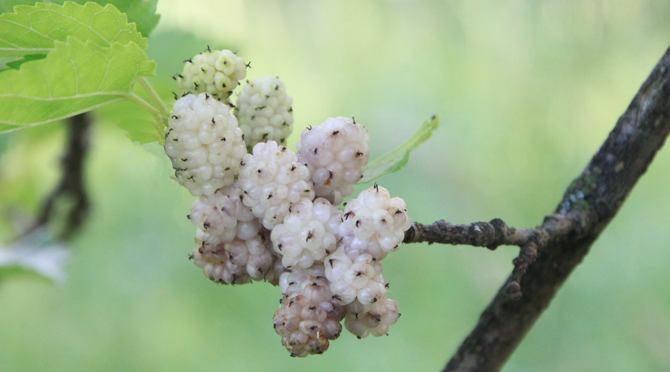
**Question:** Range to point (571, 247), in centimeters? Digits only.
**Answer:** 17.2

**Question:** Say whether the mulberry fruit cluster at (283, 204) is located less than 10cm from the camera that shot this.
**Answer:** no

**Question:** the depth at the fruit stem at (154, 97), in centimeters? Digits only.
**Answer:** 14.4

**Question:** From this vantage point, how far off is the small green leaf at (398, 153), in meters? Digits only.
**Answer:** 0.153

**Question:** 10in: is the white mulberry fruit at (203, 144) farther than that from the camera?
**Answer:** no

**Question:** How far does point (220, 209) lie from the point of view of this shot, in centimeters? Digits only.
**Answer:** 13.8

